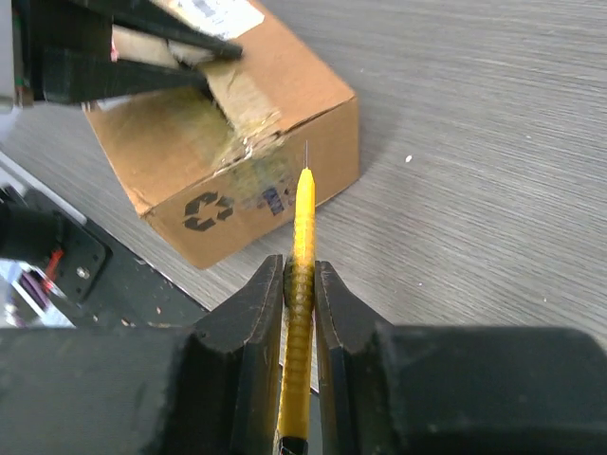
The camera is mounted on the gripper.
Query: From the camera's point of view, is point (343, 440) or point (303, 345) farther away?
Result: point (303, 345)
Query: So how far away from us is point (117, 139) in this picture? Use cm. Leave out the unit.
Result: 22.9
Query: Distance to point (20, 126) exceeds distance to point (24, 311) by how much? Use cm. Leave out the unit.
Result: 10.3
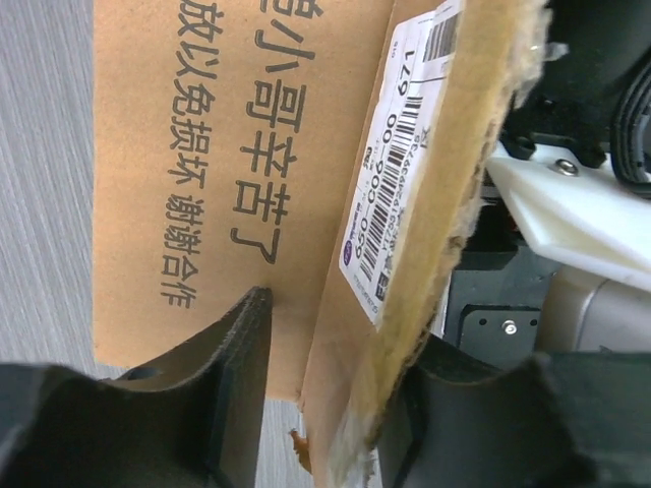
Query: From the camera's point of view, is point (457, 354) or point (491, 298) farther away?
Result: point (491, 298)
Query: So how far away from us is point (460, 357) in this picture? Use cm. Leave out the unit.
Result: 8.3
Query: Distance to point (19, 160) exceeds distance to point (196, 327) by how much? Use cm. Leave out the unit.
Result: 12.6
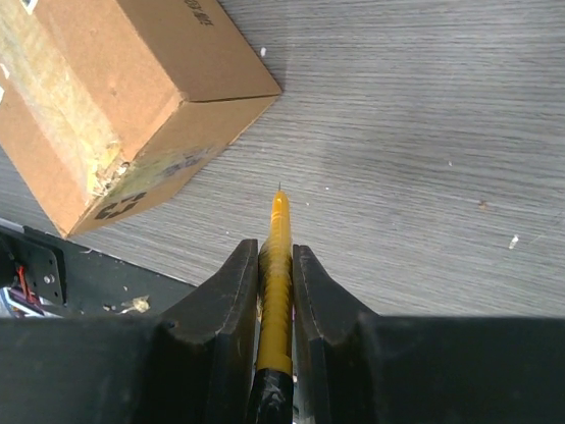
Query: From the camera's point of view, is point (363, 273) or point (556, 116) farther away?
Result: point (363, 273)
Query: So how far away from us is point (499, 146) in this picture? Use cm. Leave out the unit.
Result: 20.6
